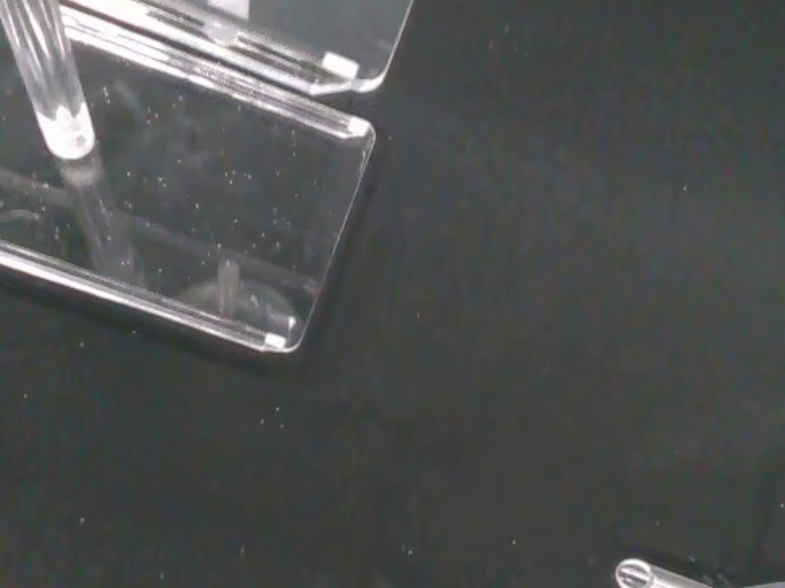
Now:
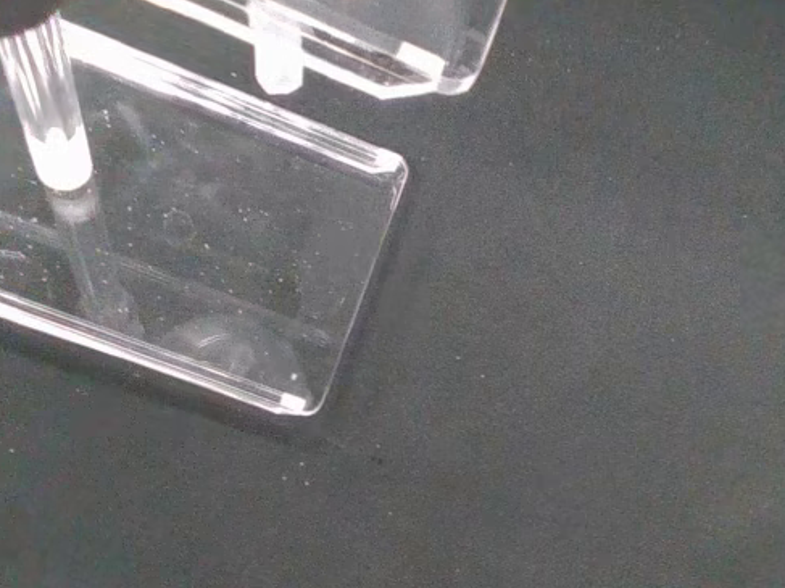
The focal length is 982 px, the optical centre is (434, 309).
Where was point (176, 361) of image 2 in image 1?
[172, 306]
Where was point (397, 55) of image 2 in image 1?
[322, 62]
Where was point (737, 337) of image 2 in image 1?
[673, 297]
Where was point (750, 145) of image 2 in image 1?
[695, 123]
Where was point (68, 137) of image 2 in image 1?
[73, 112]
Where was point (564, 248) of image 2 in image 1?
[519, 216]
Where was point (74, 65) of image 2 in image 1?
[75, 46]
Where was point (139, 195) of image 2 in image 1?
[137, 164]
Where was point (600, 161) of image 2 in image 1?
[555, 137]
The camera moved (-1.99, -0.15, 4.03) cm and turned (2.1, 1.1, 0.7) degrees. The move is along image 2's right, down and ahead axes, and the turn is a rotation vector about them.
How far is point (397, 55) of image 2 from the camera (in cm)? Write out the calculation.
In image 1: (322, 62)
Lens distortion: small
Corrected for the turn = (322, 62) rotated by (-2.1, -1.1, -0.7) degrees = (301, 101)
Parallax in x = 301 - 397 = -96 px
Pixels from centre = 301 - 434 = -133 px
Depth = (focal length × move right - pixels from centre × move ahead) / parallax = (982 × (-1.99) - (-133) × 4.03) / (-96) = (-1954.18 - (-535.99)) / (-96) = -1418.19 / (-96) = 14.8 cm
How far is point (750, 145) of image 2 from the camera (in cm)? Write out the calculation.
In image 1: (695, 123)
Lens distortion: small
Corrected for the turn = (695, 123) rotated by (-2.1, -1.1, -0.7) degrees = (671, 158)
Parallax in x = 671 - 750 = -79 px
Pixels from centre = 671 - 434 = 237 px
Depth = (focal length × move right - pixels from centre × move ahead) / parallax = (982 × (-1.99) - 237 × 4.03) / (-79) = (-1954.18 - 955.11) / (-79) = -2909.29 / (-79) = 36.8 cm
